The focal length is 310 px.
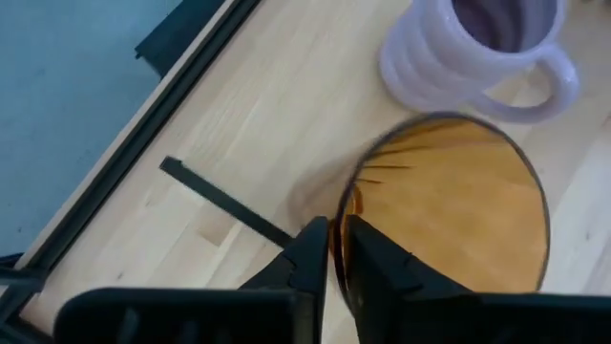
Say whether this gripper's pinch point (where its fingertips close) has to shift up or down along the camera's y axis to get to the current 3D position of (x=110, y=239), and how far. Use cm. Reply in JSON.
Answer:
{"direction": "down", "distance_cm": 5.9}

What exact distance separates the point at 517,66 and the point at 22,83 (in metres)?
1.572

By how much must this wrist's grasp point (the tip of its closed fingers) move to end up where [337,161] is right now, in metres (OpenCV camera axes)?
(0.015, -0.031, 0.161)

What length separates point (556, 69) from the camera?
0.652 ft

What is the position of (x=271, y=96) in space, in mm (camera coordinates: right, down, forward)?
(-32, -68, 266)

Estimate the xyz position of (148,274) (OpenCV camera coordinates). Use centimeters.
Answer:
(-19.6, 12.1, 37.6)

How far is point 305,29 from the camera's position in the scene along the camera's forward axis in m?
0.274

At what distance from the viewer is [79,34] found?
1.193 metres

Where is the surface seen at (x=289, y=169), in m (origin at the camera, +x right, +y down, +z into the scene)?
(-0.016, -0.005, 0.264)

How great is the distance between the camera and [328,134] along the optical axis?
0.889ft

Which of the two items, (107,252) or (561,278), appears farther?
(561,278)

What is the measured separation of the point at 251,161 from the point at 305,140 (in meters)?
0.049

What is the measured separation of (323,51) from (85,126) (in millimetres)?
1248

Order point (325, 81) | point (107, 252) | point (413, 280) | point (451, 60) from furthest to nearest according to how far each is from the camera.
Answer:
point (107, 252) → point (325, 81) → point (451, 60) → point (413, 280)

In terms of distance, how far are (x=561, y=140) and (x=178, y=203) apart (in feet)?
1.860

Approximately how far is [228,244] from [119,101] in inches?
42.72

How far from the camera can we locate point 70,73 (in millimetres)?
1178

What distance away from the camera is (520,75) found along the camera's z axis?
47.1 centimetres

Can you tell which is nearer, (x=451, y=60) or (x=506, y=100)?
(x=451, y=60)

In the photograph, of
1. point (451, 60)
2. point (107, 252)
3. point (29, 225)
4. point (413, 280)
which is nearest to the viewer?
point (413, 280)

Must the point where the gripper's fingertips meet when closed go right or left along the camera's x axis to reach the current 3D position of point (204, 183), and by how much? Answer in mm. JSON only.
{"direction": "left", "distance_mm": 91}

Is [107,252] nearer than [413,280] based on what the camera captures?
No

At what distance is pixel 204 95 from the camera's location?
401mm

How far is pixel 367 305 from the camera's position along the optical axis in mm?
75

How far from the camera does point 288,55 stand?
0.270 meters

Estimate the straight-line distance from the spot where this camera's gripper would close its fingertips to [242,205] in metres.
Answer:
0.157

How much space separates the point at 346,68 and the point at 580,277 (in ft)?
1.572
